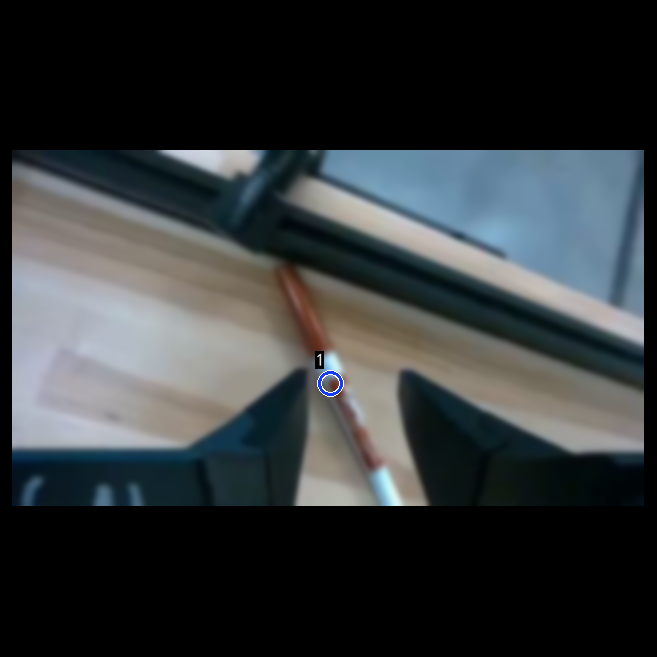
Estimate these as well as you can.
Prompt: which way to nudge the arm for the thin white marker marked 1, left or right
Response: left

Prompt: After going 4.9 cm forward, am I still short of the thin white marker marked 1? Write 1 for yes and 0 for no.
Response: 0

